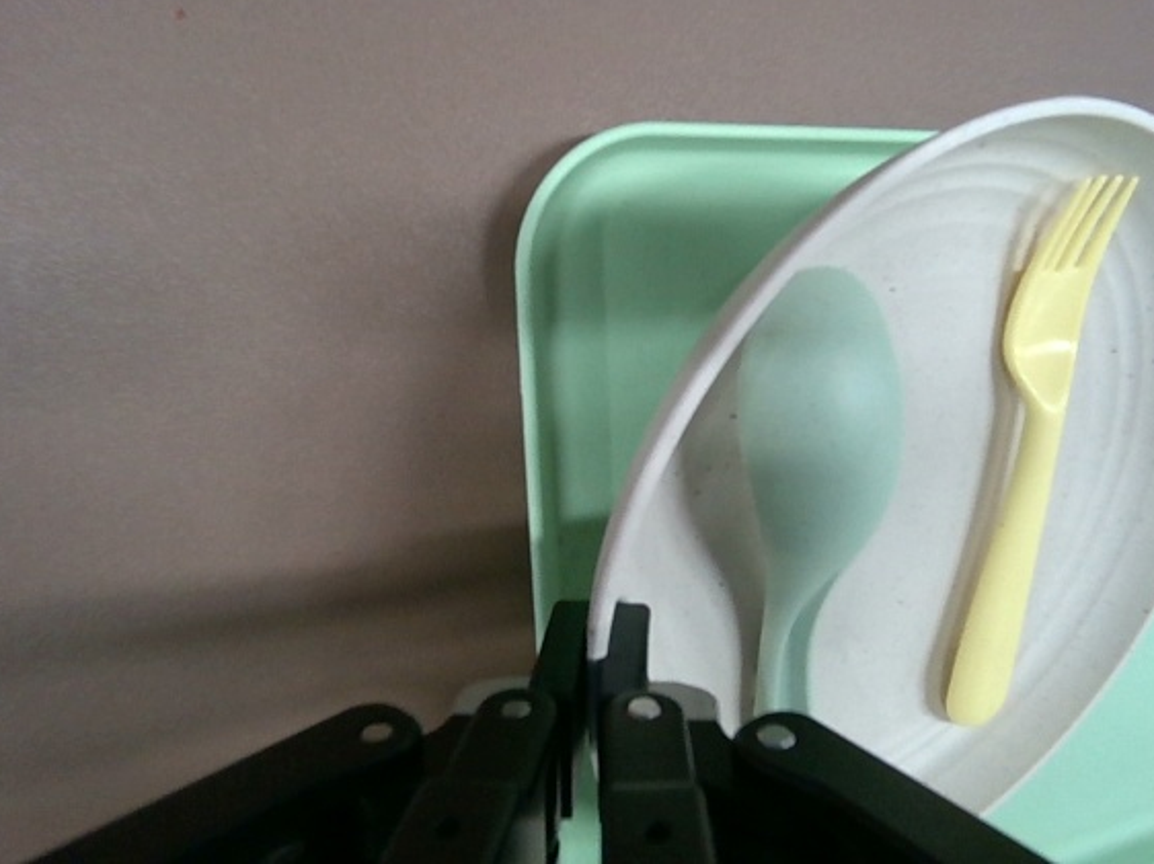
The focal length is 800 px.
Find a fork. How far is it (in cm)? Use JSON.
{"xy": [1046, 315], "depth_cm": 18.1}
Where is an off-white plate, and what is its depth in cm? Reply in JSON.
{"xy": [927, 228], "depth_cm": 16.3}
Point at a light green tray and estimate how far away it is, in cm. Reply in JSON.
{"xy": [649, 222], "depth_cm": 19.9}
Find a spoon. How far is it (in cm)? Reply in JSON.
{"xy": [818, 372], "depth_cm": 16.3}
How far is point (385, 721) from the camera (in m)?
0.112
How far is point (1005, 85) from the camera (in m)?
0.238
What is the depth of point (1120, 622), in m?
0.221
